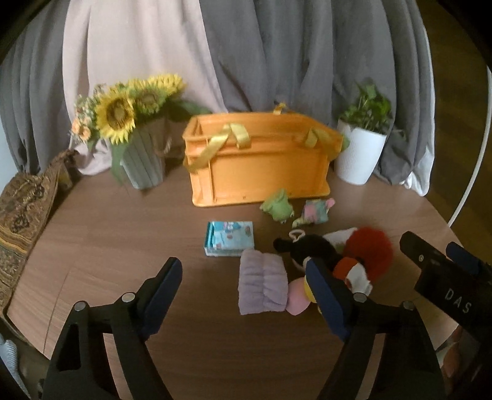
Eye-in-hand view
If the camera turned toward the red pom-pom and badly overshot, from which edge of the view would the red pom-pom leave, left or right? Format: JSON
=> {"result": "left"}
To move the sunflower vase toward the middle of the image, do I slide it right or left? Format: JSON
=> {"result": "right"}
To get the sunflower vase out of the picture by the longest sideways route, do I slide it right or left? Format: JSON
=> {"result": "right"}
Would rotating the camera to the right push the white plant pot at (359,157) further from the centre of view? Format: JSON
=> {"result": "no"}
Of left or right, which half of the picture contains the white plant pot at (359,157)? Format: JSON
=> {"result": "right"}
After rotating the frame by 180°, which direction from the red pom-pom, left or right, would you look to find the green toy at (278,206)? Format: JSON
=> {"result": "right"}
